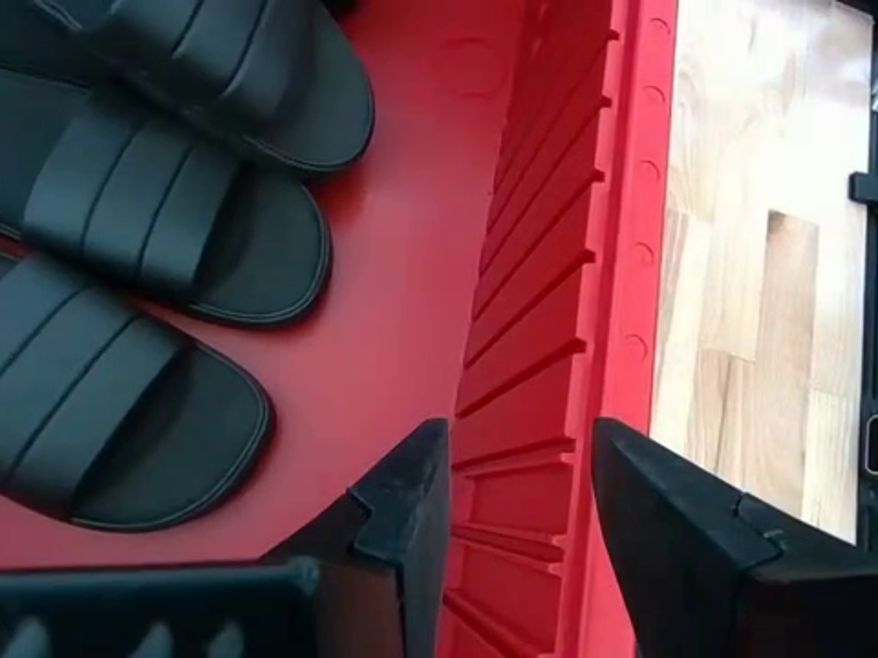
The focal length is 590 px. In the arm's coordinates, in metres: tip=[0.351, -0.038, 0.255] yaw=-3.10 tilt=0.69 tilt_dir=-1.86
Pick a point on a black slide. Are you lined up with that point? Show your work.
Black slide: at (53, 393)
Going straight down, the gripper lands at: (375, 495)
Offset right in the picture ≈ -0.156 m
Offset up in the picture ≈ 0.042 m
Picture right, in the arm's axes = (cos(yaw), sin(yaw)) = (cos(-3.10), sin(-3.10)) = (-0.999, -0.042)
Picture up, in the arm's axes = (-sin(yaw), cos(yaw)) = (0.042, -0.999)
Move = offset right × picture right + offset up × picture up = -0.156 × (-0.999, -0.042) + 0.042 × (0.042, -0.999) = (0.158, -0.035) m
Target = tip + move = (0.351, -0.038) + (0.158, -0.035) = (0.509, -0.073) m
Length of the move = √(0.158² + (-0.035)²) = 0.162 m
Lined up (within 0.02 m)? 0.162 ≥ 0.02, so no
